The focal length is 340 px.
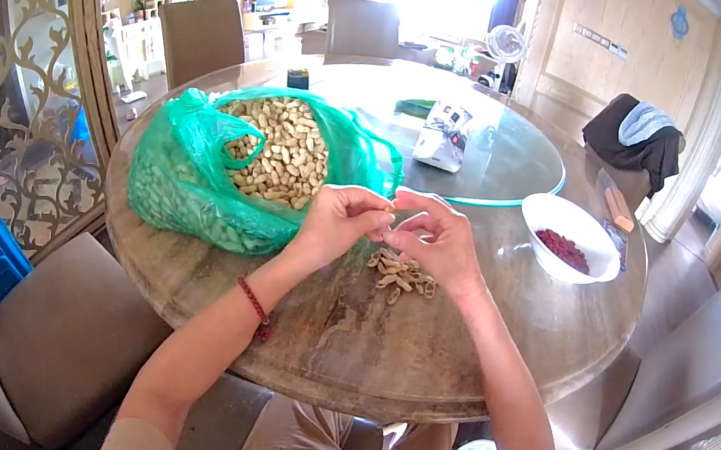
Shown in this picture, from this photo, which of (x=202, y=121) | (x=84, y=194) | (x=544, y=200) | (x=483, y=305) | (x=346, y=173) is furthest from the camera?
(x=84, y=194)

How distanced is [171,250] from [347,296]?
10.02 inches

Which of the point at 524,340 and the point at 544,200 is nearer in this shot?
the point at 524,340

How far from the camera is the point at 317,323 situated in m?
0.371

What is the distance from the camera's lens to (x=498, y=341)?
30.9 centimetres

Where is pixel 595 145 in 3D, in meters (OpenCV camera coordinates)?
(1.079, -0.376, 1.228)

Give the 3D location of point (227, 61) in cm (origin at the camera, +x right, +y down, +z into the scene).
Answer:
(-61.0, -78.9, 136.8)

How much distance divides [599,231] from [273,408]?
0.681 metres

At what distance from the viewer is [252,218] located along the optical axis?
38.0 cm

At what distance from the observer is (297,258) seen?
0.326 m

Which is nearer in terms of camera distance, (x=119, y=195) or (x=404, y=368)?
(x=404, y=368)

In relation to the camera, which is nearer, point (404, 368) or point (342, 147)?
point (404, 368)

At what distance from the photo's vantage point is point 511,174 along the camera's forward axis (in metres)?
0.683

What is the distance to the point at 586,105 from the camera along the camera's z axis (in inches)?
80.32

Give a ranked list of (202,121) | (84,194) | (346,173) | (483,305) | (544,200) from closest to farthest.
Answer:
(483,305)
(202,121)
(346,173)
(544,200)
(84,194)

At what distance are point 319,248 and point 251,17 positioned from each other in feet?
15.357

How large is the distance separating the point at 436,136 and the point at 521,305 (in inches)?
12.42

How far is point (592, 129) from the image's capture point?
1.276m

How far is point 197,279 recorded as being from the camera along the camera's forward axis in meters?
0.386

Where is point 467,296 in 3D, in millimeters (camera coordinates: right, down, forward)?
(110, 72, 325)

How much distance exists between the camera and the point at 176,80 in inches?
50.66

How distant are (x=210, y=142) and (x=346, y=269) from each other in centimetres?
24.2

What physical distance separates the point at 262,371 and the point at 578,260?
521mm
